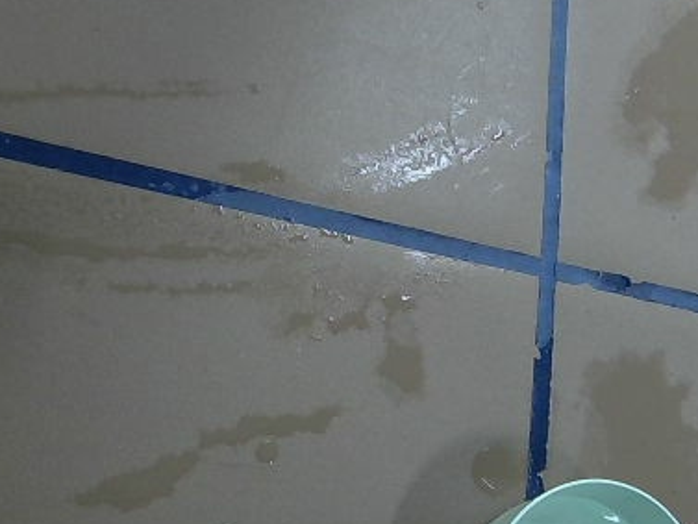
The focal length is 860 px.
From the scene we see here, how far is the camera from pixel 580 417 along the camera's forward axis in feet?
1.36

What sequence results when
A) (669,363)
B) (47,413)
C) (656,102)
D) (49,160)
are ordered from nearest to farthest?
1. (47,413)
2. (49,160)
3. (669,363)
4. (656,102)

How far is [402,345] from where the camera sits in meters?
0.39

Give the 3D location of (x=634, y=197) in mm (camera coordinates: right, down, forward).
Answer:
(153, -35, 456)

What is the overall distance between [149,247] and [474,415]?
0.16m

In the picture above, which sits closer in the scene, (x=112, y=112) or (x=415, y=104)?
(x=112, y=112)

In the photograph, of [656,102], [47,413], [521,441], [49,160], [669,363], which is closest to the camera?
[47,413]

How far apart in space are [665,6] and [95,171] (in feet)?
1.09

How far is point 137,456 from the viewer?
13.45 inches

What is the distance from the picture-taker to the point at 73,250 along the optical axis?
352mm

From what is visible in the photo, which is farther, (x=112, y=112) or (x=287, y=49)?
(x=287, y=49)

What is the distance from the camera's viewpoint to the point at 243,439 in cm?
35.7

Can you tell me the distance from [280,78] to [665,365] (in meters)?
0.24

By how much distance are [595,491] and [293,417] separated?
13.7 cm

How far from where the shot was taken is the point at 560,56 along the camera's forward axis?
0.46 meters

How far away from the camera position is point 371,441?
37.5 centimetres

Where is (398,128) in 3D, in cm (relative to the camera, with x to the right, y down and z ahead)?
(2.4, -6.3, 41.6)

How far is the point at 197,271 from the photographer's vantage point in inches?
14.44

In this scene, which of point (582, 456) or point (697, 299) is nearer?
point (582, 456)

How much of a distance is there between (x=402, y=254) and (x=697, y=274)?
0.18m

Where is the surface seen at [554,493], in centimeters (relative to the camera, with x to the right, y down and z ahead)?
(8.8, 9.9, 35.6)

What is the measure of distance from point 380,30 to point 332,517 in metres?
0.23

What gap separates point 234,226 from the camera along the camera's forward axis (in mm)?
377
